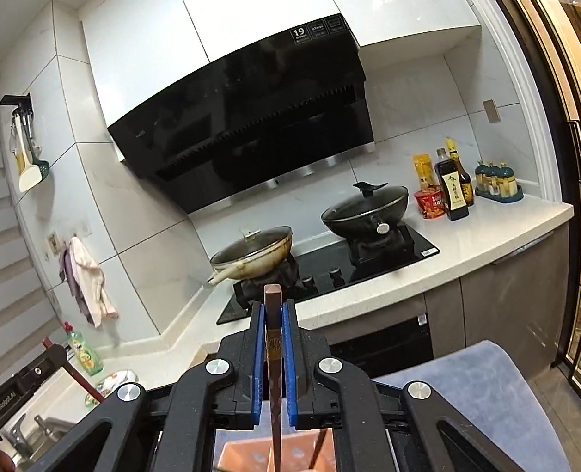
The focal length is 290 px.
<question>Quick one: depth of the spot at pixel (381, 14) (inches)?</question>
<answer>27.1 inches</answer>
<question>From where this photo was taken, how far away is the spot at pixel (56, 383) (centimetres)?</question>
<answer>68.5 centimetres</answer>
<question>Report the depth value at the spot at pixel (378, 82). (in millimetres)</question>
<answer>1119 millimetres</answer>
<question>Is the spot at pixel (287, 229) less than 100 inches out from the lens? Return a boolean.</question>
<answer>True</answer>
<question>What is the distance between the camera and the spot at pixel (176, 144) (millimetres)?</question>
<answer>920 millimetres</answer>
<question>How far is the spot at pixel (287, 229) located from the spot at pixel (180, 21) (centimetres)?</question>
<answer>87.7 centimetres</answer>
